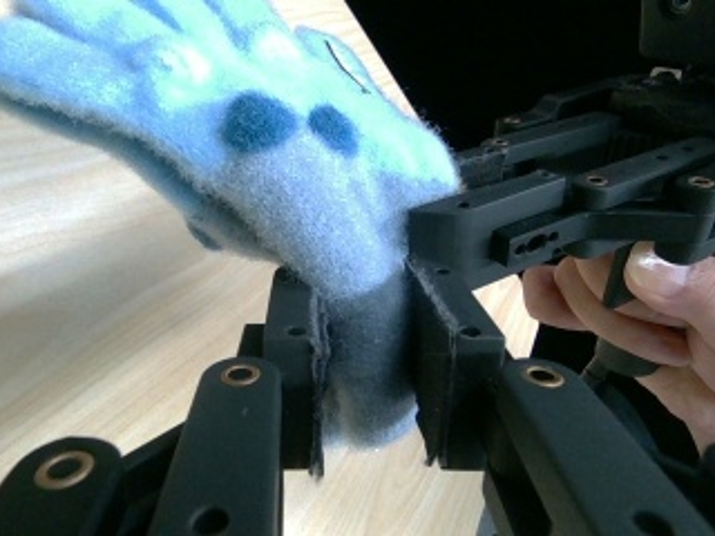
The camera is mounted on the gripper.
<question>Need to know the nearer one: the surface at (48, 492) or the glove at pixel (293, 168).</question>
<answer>The closer one is the surface at (48, 492).</answer>
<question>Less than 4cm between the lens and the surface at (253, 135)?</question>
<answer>no</answer>
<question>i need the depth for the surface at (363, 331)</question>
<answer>It's roughly 9.1cm from the lens.</answer>
